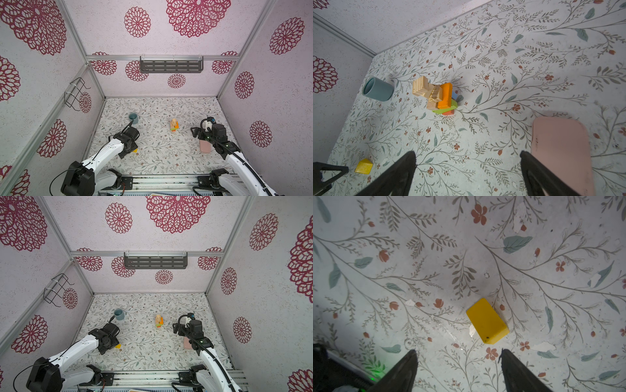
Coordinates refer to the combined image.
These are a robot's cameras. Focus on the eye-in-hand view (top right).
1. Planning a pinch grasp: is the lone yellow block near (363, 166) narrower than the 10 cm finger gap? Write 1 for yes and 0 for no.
1
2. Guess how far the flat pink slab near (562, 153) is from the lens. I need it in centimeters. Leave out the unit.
16.1
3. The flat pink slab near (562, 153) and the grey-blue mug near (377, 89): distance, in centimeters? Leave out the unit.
55.0
